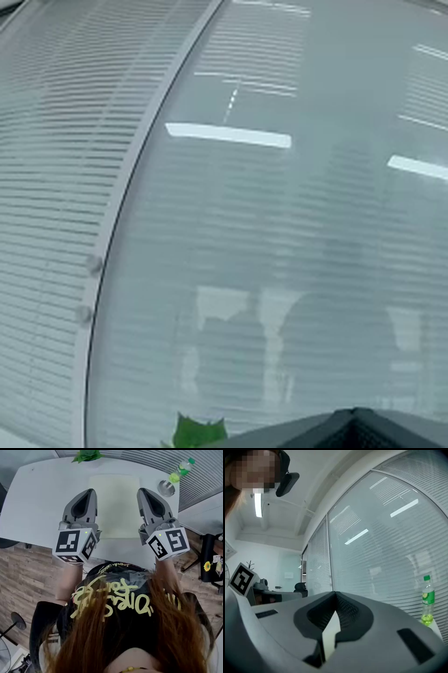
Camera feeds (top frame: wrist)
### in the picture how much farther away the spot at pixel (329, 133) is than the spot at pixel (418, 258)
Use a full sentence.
The depth of the spot at pixel (329, 133) minus the depth of the spot at pixel (418, 258) comes out to 13.2 cm.

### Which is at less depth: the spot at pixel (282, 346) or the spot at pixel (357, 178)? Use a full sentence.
Measured from the camera, the closer of the spot at pixel (282, 346) and the spot at pixel (357, 178) is the spot at pixel (282, 346).

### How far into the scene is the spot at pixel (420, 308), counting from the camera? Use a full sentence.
From the lens, the spot at pixel (420, 308) is about 41.5 cm away.

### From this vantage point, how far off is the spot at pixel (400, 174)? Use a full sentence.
In this image, the depth of the spot at pixel (400, 174) is roughly 51.6 cm.

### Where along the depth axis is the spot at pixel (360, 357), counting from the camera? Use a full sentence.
The distance from the camera to the spot at pixel (360, 357) comes out to 41.3 cm.

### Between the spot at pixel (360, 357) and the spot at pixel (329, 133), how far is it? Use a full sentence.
A string stretched from the spot at pixel (329, 133) to the spot at pixel (360, 357) would measure 47.0 cm.

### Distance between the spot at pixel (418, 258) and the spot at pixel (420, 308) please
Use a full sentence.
Measured in 3D, the distance from the spot at pixel (418, 258) to the spot at pixel (420, 308) is 10.3 cm.

